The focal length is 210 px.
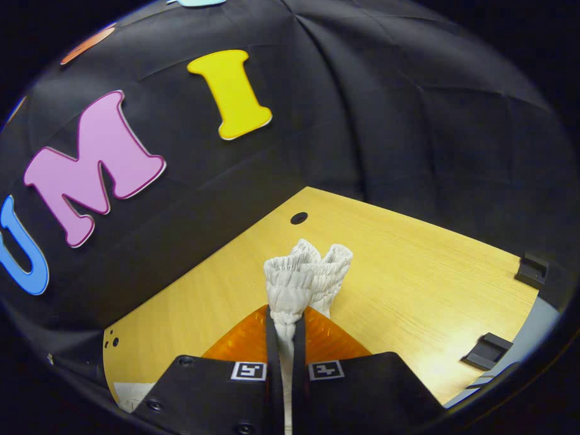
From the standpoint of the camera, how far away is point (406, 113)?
0.487 metres

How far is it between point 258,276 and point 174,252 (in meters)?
0.287

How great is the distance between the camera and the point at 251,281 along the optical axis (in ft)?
1.488

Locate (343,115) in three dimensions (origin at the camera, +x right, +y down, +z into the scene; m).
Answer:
(0.195, -0.414, 0.625)

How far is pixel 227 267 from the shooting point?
53.2cm

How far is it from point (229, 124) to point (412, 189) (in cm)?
65.1

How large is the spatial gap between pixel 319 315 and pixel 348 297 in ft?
0.733

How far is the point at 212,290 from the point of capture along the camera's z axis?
0.475 m

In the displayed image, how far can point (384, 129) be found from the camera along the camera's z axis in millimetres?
579

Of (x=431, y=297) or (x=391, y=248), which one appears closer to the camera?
(x=431, y=297)

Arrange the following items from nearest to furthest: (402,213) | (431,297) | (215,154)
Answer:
1. (431,297)
2. (215,154)
3. (402,213)

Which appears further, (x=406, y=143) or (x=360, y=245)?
(x=406, y=143)

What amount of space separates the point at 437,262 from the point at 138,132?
0.701 metres

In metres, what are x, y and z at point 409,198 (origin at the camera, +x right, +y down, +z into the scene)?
(0.448, -0.084, 0.669)

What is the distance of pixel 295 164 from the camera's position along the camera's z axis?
66.5 centimetres

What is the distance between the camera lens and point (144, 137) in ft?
1.199

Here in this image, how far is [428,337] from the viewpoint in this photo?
18.4cm
